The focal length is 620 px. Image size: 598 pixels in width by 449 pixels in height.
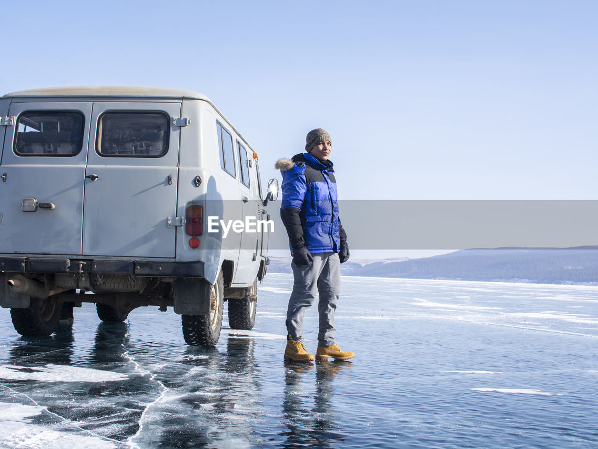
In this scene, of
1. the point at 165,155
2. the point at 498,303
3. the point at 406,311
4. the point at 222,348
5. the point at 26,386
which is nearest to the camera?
the point at 26,386

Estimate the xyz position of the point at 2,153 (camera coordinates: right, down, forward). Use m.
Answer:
(-2.65, -0.64, 5.49)

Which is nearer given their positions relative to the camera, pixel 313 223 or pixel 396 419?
pixel 396 419

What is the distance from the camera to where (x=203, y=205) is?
5.31 m

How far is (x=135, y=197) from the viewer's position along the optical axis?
17.5ft

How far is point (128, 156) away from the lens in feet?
17.9

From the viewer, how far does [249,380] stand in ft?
15.5

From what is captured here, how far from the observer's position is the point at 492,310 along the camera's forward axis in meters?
13.7

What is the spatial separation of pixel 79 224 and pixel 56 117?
1.07 meters

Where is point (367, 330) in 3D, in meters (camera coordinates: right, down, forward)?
(0.94, 1.45, 8.49)

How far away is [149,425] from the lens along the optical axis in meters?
3.29

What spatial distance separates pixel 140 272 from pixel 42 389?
1.34m

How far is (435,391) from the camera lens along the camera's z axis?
14.7ft

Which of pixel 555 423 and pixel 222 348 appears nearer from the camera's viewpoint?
pixel 555 423

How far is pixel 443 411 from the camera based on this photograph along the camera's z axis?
152 inches

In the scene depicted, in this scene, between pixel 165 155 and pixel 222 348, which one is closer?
pixel 165 155

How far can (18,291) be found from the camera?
5.42 m

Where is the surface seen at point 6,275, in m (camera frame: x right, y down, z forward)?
(-2.62, 0.45, 5.50)

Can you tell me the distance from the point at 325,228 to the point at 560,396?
2.40 metres

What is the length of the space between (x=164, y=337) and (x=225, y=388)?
10.4 feet

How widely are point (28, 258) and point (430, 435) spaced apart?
3.74 metres

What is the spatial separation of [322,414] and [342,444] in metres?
0.63

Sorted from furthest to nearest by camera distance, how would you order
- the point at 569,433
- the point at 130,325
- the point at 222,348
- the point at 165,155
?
the point at 130,325
the point at 222,348
the point at 165,155
the point at 569,433
